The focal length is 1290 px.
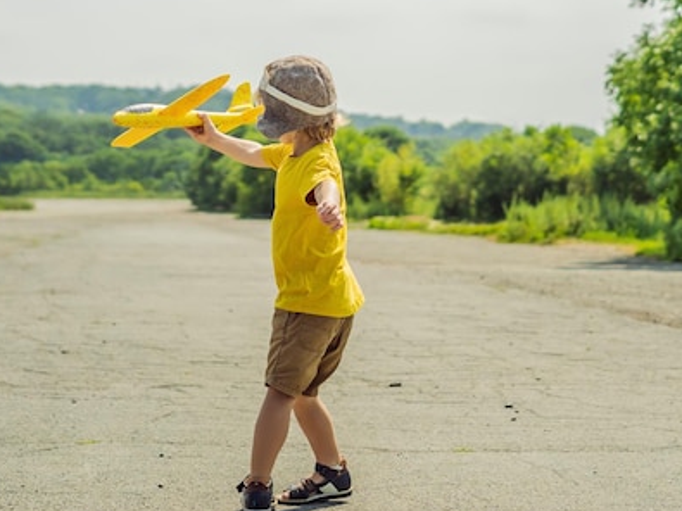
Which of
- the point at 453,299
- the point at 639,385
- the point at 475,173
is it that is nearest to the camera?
the point at 639,385

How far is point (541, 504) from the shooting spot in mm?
5010

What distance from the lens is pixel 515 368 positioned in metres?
9.11

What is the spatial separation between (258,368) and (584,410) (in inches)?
101

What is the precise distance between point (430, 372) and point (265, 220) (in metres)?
57.6

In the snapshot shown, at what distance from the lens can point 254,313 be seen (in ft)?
42.6

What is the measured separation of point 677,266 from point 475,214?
2478 centimetres

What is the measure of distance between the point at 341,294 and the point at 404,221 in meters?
43.3

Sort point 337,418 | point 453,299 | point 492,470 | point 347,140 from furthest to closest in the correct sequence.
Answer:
point 347,140 → point 453,299 → point 337,418 → point 492,470

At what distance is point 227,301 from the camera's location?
47.1 feet

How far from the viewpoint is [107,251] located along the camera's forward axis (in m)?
26.6

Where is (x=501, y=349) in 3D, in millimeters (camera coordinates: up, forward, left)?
(-739, 10165, -1257)

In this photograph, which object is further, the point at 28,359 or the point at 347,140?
the point at 347,140

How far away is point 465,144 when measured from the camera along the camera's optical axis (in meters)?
49.5

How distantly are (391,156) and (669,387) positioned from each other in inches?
2163

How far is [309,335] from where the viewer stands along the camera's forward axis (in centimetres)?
491

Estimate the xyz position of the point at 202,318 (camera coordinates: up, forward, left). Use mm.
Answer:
(-610, 12411, 1337)

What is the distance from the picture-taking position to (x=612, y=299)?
14867mm

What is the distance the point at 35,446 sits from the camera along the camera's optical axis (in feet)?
20.0

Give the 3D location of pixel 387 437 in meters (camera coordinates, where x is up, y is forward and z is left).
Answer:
(-0.91, 6.46, -0.23)

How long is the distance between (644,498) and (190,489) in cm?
182

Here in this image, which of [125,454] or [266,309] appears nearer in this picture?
[125,454]

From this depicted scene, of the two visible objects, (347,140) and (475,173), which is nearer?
(475,173)
